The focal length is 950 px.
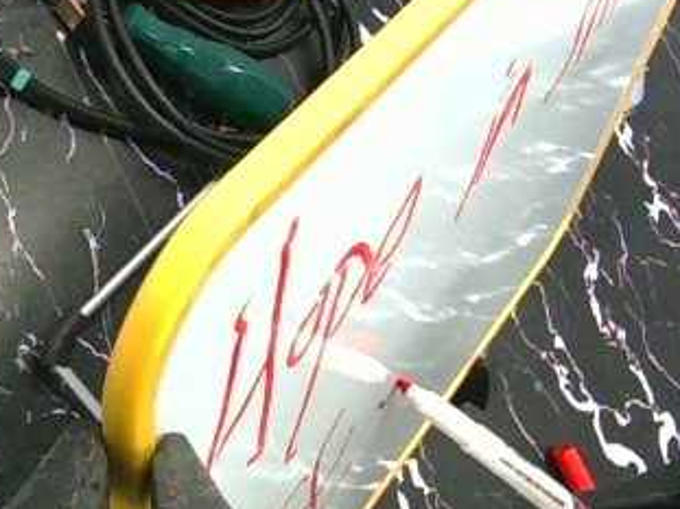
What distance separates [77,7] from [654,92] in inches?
16.07

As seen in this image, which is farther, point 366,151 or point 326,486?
point 326,486

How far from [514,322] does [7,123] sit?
28.6 centimetres

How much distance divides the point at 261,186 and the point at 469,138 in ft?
0.348

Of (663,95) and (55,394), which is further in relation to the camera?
(663,95)

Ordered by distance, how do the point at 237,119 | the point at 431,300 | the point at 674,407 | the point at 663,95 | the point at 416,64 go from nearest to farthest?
the point at 416,64
the point at 431,300
the point at 237,119
the point at 674,407
the point at 663,95

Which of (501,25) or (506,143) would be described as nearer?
(501,25)

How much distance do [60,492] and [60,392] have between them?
267mm

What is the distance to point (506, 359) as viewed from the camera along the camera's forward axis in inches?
20.21

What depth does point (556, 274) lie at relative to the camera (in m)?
0.558

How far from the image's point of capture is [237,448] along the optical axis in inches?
7.05

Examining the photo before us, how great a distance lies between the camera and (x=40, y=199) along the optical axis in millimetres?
376

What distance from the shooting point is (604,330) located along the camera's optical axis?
57.0cm

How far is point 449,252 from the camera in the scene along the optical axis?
10.59 inches

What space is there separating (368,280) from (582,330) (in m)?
0.374

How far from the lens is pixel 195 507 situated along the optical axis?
102 millimetres

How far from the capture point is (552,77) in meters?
0.277

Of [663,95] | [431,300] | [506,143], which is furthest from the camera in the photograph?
[663,95]

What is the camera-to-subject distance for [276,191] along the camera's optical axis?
0.130 meters

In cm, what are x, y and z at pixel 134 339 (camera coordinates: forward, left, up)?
(12.0, 2.7, -1.1)

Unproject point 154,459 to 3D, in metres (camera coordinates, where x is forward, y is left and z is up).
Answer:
(0.121, 0.024, -0.027)

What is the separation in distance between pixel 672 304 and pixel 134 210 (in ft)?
1.173

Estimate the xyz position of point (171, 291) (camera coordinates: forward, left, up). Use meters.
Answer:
(0.119, 0.021, -0.005)
